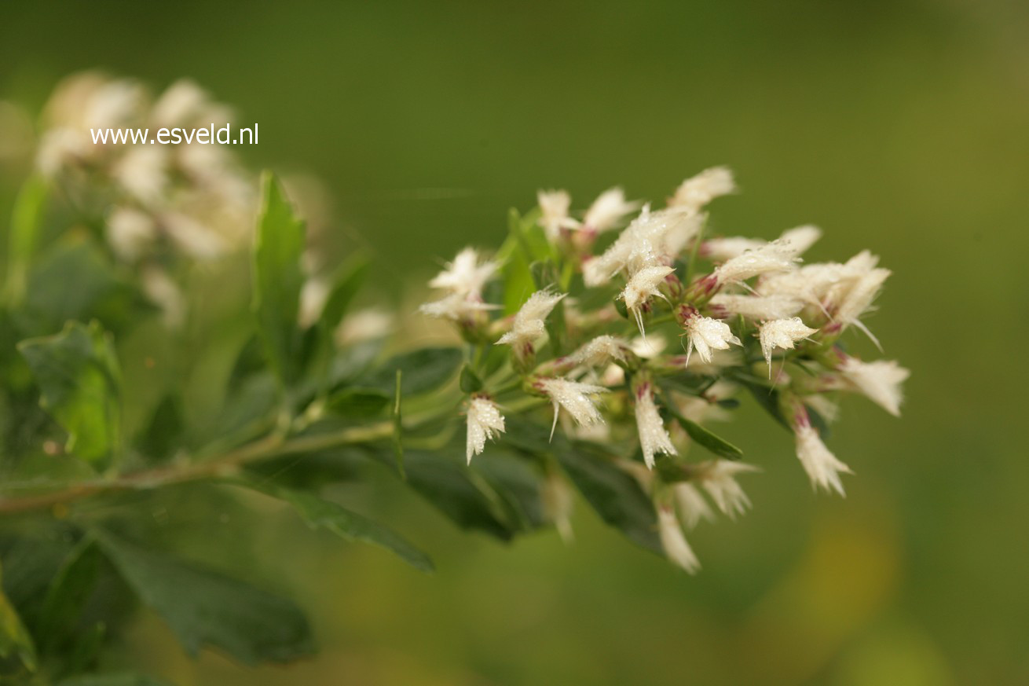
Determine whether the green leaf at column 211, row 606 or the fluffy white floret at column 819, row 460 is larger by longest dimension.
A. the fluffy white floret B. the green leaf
B.

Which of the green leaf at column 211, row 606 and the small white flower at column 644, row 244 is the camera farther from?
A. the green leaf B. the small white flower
A.

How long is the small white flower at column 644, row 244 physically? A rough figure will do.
2 centimeters

